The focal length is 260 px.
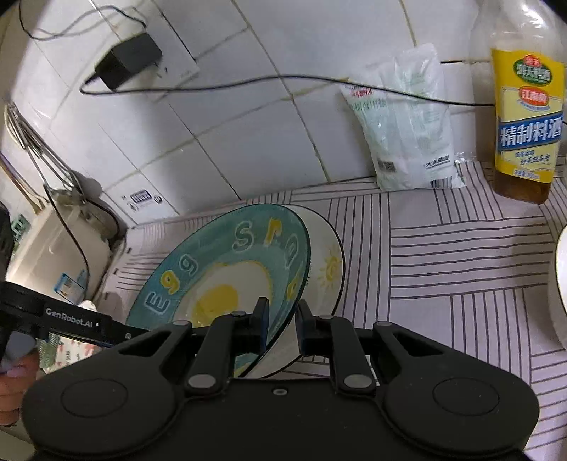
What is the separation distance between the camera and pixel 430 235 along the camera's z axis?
0.223m

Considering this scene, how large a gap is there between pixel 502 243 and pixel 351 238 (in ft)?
0.521

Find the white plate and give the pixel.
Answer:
[328, 270]

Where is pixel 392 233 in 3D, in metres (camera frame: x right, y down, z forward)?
(0.111, -0.007, 0.245)

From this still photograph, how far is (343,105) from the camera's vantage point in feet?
0.833

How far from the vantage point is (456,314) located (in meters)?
0.170

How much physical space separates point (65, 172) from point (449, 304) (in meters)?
0.692

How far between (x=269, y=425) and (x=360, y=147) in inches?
12.02

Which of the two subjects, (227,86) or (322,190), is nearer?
(227,86)

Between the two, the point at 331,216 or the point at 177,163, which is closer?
the point at 331,216

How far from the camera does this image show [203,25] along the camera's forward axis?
19.9 cm

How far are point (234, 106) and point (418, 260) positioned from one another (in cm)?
26.5

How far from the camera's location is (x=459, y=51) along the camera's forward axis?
0.159 m

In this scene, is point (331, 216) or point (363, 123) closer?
point (363, 123)

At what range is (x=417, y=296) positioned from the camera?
0.196m

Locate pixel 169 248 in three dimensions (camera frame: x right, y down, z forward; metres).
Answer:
(-0.185, 0.012, 0.407)

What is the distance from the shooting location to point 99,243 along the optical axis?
469 millimetres

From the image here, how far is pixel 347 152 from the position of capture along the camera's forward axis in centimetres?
30.1
